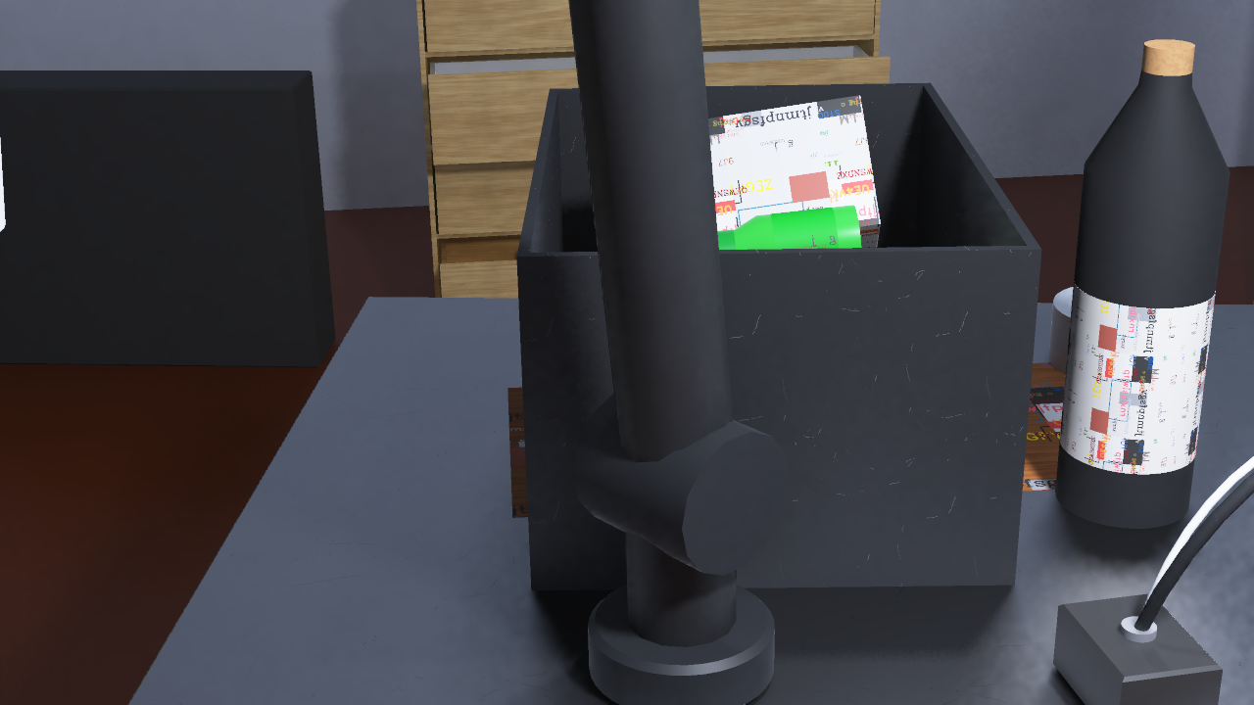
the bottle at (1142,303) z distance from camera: 106.4 cm
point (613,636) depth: 94.7 cm
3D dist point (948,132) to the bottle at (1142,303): 22.6 cm
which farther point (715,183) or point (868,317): point (715,183)
